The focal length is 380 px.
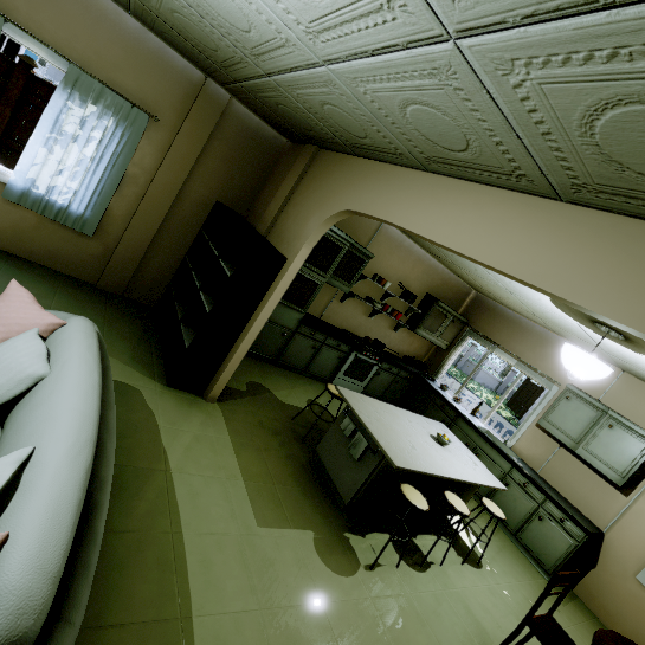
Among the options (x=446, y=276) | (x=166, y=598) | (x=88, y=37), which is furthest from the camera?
(x=446, y=276)

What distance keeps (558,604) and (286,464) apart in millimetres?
2543

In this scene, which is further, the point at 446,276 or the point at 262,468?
the point at 446,276

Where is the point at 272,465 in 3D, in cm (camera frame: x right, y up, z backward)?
(-47, -135, -363)

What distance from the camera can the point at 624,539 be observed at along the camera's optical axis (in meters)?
4.86

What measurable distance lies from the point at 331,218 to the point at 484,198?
1.52 m

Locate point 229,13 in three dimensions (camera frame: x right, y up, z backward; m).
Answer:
(-0.54, 1.78, -2.13)

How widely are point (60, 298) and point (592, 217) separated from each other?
4592mm

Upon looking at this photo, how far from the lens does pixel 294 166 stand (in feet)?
14.0

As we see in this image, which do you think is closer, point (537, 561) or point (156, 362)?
point (156, 362)

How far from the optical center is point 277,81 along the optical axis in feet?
9.00

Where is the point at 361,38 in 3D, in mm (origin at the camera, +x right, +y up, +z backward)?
(162, 1174, -1526)

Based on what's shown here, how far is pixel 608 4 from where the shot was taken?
2.63 feet

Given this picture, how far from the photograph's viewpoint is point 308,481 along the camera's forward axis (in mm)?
3746

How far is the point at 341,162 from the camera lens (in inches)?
141

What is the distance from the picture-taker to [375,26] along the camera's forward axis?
4.56ft

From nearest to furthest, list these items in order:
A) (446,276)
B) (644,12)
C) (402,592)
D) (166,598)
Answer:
(644,12), (166,598), (402,592), (446,276)

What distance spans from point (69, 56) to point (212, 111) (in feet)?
4.58

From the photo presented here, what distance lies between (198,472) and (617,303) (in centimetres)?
289

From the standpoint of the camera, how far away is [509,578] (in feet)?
14.4

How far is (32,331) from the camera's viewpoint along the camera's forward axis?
6.52 feet

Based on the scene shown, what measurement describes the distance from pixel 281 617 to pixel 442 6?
3.07 meters

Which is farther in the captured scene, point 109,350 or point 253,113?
point 253,113
